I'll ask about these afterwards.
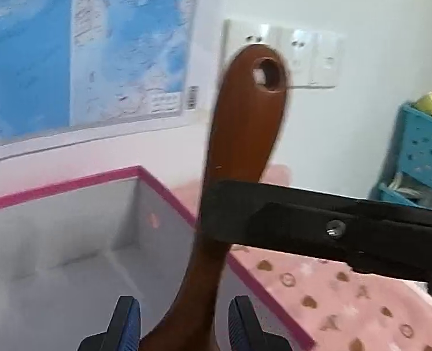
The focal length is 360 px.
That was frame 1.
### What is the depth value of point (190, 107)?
411 mm, roughly.

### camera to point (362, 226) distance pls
Point (362, 226) sits about 80 mm away.

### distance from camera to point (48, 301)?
Approximately 308 mm.

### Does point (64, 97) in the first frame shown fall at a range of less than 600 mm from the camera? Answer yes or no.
yes

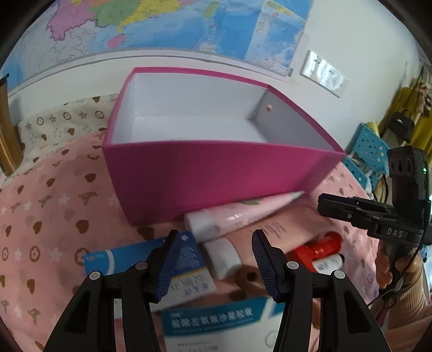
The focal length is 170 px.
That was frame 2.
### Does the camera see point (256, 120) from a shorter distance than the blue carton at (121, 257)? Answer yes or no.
no

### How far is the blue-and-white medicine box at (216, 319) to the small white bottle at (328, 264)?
154 mm or so.

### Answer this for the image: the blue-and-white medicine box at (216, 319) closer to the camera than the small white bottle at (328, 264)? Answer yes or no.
yes

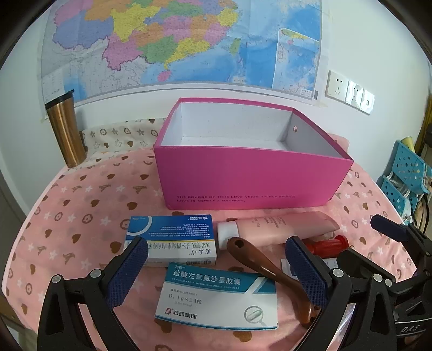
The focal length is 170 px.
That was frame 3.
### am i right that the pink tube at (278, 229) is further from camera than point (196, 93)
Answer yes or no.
no

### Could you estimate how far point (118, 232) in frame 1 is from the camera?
379 mm.

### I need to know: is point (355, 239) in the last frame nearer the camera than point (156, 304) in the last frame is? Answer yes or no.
no

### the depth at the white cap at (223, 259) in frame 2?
It's 138 mm away.

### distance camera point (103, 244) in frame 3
Approximately 183 mm.

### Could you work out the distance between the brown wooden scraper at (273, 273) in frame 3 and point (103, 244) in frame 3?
Just about 218 mm.

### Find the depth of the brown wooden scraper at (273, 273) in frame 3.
The camera is 153 mm from the brown wooden scraper at (273, 273) in frame 3.

